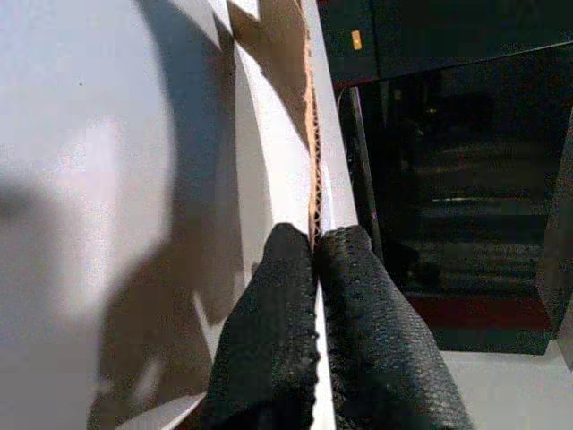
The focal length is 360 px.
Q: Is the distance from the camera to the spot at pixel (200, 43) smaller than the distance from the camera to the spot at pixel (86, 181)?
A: No.
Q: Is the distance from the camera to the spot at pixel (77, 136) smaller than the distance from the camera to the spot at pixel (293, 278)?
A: No.
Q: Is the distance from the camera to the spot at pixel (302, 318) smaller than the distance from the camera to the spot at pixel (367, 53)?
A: Yes.
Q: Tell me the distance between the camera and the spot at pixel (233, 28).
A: Roughly 222 millimeters.
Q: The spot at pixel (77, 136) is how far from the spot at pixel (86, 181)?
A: Roughly 12 millimeters.
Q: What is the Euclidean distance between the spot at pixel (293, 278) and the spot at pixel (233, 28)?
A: Roughly 198 millimeters.
